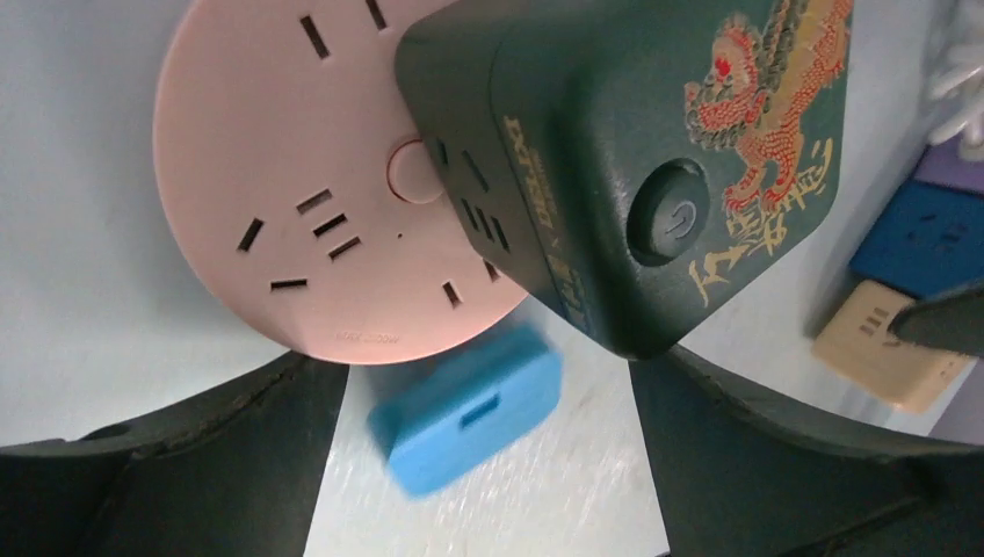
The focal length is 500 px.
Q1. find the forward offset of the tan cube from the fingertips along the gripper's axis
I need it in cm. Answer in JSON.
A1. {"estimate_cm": 5.2}

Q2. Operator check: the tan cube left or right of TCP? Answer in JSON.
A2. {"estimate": "right"}

